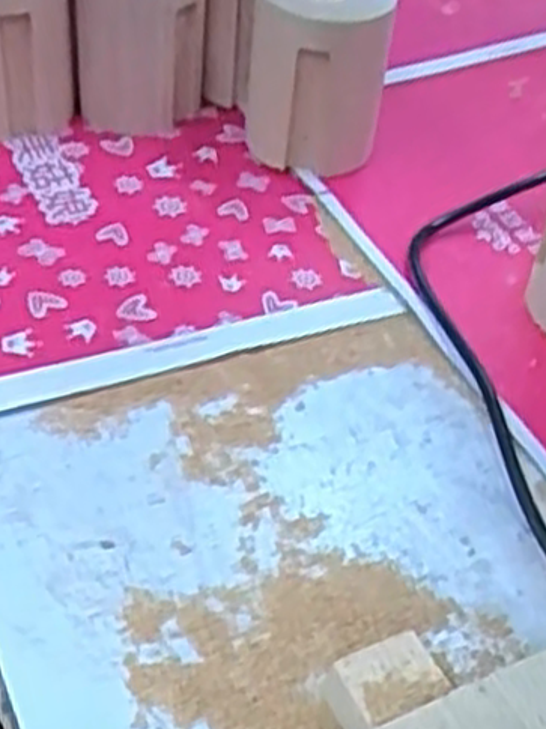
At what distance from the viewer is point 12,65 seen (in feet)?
2.182

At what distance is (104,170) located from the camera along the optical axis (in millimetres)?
662

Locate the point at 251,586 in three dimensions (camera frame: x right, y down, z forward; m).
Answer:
(-0.009, 0.092, 0.454)

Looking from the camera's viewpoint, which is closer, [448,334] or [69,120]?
[448,334]

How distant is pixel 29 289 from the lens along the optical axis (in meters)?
0.578

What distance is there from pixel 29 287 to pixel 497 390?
247mm

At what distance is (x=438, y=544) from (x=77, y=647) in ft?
0.525

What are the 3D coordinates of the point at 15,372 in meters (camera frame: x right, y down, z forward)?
(-0.122, 0.004, 0.524)

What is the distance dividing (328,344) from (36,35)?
25.5cm

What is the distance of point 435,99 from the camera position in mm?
768

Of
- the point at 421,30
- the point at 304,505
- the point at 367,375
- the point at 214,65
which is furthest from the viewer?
the point at 421,30

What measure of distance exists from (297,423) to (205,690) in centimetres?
15.1

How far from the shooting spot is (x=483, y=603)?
0.458m

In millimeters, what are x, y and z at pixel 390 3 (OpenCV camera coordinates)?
(68, -207, 643)

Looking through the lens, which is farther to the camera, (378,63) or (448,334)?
(378,63)

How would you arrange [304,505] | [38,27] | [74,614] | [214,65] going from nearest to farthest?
[74,614]
[304,505]
[38,27]
[214,65]

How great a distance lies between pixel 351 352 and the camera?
1.860 feet

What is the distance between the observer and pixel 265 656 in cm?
43.0

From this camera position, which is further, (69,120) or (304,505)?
(69,120)

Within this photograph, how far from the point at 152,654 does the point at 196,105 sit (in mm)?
414

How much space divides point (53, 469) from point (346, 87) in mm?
304

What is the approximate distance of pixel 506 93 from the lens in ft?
2.528

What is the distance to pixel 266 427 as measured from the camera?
522 mm
